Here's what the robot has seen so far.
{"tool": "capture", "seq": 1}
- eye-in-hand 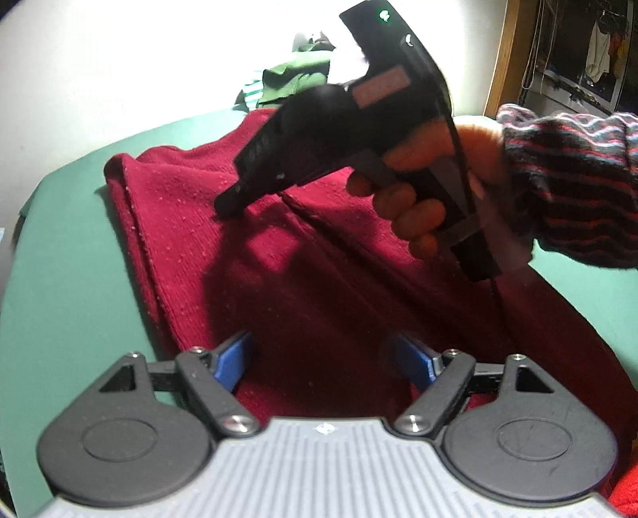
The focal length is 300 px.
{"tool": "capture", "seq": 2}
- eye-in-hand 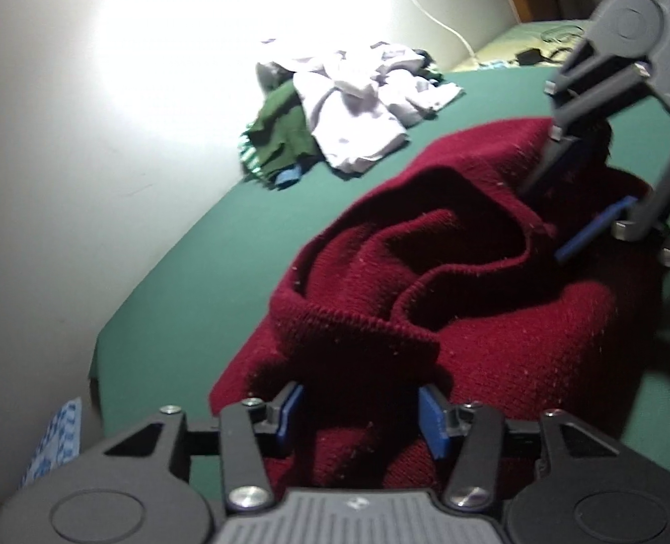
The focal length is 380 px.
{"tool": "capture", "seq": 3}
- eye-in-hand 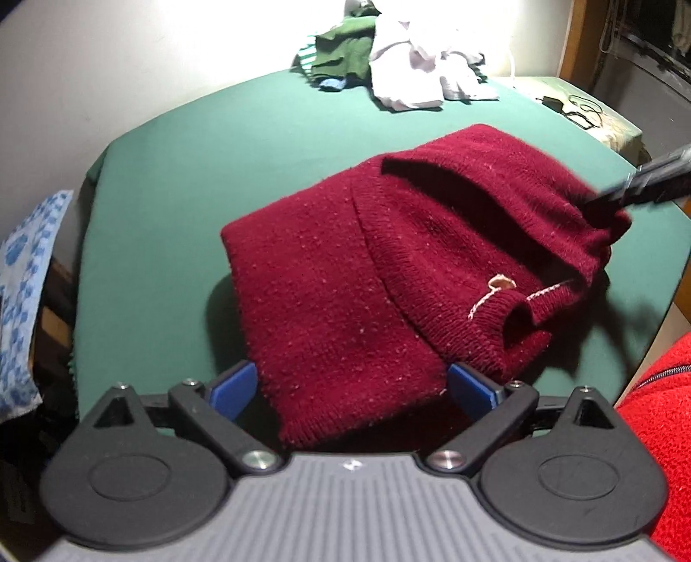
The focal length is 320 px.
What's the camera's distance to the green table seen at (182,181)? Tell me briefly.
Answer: Estimated at 34.6 cm.
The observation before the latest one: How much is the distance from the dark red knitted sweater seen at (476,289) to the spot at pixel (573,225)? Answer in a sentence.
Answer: It's about 6.6 cm.
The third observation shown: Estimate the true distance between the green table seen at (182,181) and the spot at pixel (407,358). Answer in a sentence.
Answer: I get 34.6 cm.
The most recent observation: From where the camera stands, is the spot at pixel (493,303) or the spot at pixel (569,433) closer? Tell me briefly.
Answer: The spot at pixel (569,433), it seems.
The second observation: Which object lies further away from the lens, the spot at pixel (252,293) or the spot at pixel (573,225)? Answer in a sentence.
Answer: I'd go with the spot at pixel (252,293).
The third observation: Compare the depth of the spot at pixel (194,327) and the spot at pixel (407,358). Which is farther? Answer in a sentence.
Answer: I'd go with the spot at pixel (194,327).
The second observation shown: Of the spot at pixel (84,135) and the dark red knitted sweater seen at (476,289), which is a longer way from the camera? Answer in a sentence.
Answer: The spot at pixel (84,135) is deeper.
